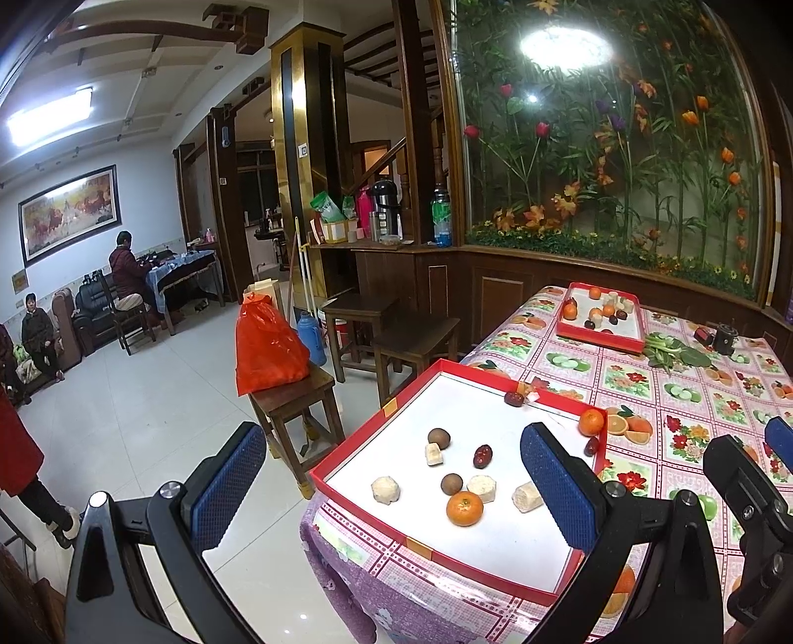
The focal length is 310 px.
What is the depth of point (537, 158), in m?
1.193
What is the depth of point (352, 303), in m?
1.686
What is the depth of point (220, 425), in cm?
149.3
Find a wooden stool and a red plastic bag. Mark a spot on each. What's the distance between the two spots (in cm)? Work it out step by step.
Wooden stool: at (414, 336), depth ≈ 129.9 cm
Red plastic bag: at (271, 354), depth ≈ 92.3 cm
Gap across the image ≈ 48.4 cm
Depth gap = 129.9 - 92.3 = 37.6 cm
Straight-line distance = sqrt(gap across the image^2 + depth gap^2) = sqrt(48.4^2 + 37.6^2) = 61.3 cm
